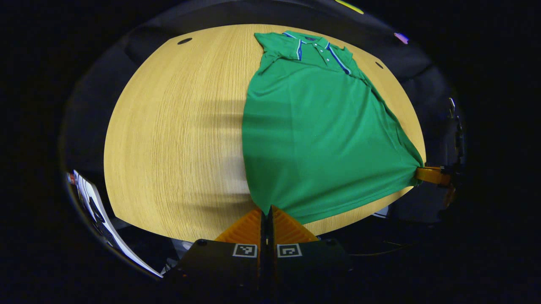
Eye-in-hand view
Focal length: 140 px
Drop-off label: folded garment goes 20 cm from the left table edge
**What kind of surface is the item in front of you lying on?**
It is lying on a light wooden table.

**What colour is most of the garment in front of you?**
Green

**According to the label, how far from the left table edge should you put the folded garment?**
The label says it should go 20 cm from the left table edge.

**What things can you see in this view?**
I can see a polo shirt, a table, my own gripper's jaws with square printed markers, and another orange gripper at the right.

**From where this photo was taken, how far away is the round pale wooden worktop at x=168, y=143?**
17.1 centimetres

